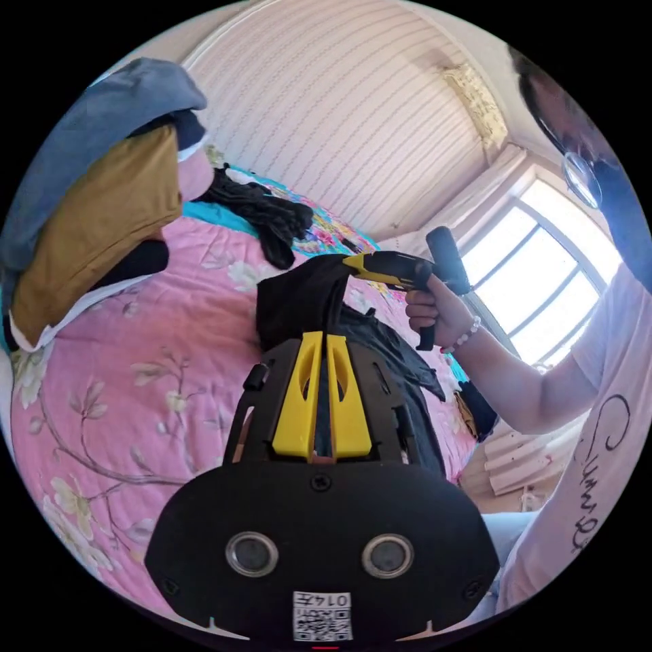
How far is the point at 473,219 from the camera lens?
1547mm

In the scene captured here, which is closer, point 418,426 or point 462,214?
point 418,426

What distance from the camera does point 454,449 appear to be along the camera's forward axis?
1.690 ft

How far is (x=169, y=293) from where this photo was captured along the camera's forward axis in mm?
265

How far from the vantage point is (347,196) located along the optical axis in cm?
156.1

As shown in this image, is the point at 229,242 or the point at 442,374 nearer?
the point at 229,242

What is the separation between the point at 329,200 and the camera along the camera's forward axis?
1.556 metres

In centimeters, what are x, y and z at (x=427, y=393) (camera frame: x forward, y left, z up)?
(61.7, -36.2, -21.9)

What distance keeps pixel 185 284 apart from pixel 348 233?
139.1 centimetres

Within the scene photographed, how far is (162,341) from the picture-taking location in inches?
8.57

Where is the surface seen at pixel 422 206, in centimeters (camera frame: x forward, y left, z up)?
(176.0, -109.0, 146.1)

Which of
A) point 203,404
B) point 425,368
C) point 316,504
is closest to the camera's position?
point 316,504

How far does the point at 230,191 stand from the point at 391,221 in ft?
6.005

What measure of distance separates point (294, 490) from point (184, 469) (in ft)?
0.722

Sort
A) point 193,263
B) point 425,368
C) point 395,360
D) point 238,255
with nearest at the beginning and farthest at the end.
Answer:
point 193,263, point 238,255, point 395,360, point 425,368

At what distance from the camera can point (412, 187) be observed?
1.565 metres

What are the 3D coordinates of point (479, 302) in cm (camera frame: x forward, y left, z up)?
(166.5, -163.6, 32.8)

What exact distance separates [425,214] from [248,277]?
2.367m

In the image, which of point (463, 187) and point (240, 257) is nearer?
point (240, 257)

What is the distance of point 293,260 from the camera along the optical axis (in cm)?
54.5

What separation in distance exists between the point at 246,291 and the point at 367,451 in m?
0.409

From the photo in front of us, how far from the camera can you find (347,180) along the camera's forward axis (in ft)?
4.677

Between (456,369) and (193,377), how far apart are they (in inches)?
52.77
